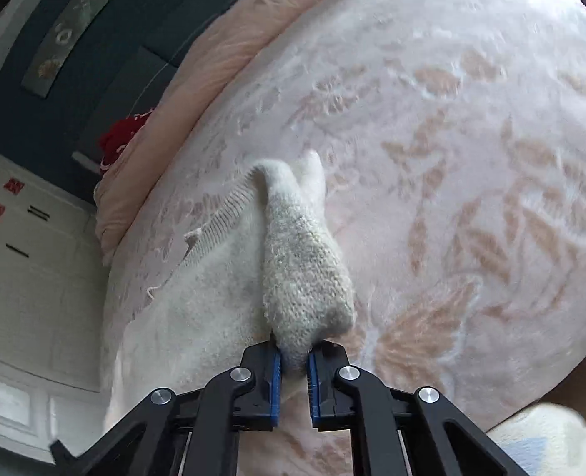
- Assess if point (256, 459) is at a larger distance from the camera than point (220, 150). (yes/no)
- no
- Which sits closer to the camera, point (304, 354) or point (314, 260), in this frame? Tell me briefly.
- Of point (304, 354) and point (314, 260), nearest the camera position is point (304, 354).
- Judging from the image, how far is point (314, 260) from point (304, 354)? Tell me briefly.
- The direct distance between point (314, 260) and point (304, 354) works out to 4 centimeters.
- Could you estimate how far point (308, 254) is from the camera? Tell me briefly.
- The camera is separated from point (308, 254) by 12 centimeters.
- Between point (256, 459) and point (220, 150), what's the distance? Tell me briefly.
- Taking depth into account, point (256, 459) and point (220, 150) are 51 centimeters apart.
- Of point (391, 359) and point (335, 286), which lies nearer to the camera? Tell me briefly.
- Between point (391, 359) and point (335, 286), the lens is nearest to point (335, 286).
- If I drew a straight line from point (308, 254) to point (391, 359), how long would it be? Tell me briefly.
- Going straight from point (308, 254) to point (391, 359) covers 8 centimeters.
